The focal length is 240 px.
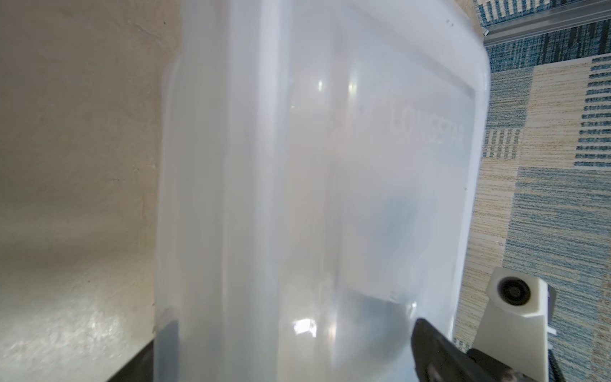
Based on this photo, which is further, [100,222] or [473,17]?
[473,17]

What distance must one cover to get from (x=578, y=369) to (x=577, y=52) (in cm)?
60.2

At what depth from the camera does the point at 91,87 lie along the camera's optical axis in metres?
0.10

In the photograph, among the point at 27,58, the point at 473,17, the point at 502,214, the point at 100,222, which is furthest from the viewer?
the point at 502,214

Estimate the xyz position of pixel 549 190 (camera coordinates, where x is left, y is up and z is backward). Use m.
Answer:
(-0.526, 0.000, -0.530)

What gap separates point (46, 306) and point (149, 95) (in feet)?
0.32

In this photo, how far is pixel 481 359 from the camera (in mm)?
199

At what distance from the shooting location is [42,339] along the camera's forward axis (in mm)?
99

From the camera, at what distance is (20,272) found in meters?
0.09

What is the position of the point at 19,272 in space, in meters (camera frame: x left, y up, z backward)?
(0.113, -0.030, -0.092)

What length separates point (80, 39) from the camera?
9.7 cm

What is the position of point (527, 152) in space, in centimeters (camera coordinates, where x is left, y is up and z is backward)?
(-50.5, 8.1, -55.9)

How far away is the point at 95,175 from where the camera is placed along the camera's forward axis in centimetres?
10.6

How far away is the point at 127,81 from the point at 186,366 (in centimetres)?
11.7

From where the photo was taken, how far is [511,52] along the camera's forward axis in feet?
1.93

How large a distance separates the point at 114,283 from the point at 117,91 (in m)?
0.09

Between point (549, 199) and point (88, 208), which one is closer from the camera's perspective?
point (88, 208)

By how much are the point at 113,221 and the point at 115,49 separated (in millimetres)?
73

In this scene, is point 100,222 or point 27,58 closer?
point 27,58

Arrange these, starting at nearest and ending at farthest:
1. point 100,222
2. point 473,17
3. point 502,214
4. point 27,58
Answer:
point 27,58 < point 100,222 < point 473,17 < point 502,214

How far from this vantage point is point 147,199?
12.0 centimetres

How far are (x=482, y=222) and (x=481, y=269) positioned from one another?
0.355ft

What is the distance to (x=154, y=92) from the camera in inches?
4.62
